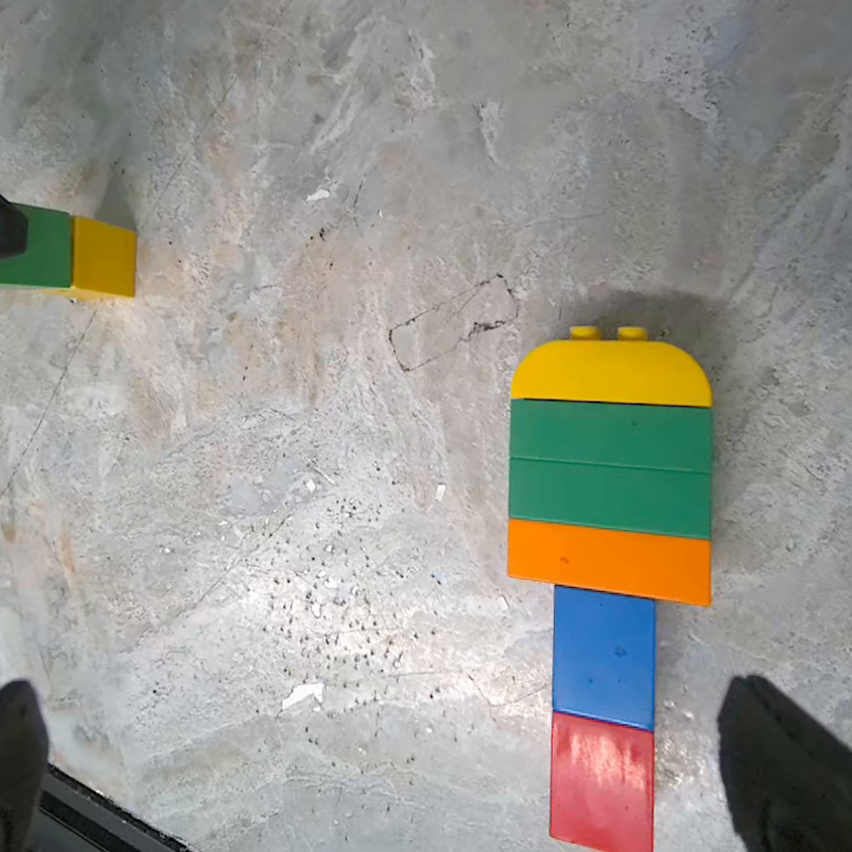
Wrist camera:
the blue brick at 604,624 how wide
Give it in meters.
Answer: 0.031 meters
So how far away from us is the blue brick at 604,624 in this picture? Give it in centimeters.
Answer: 22.4 centimeters
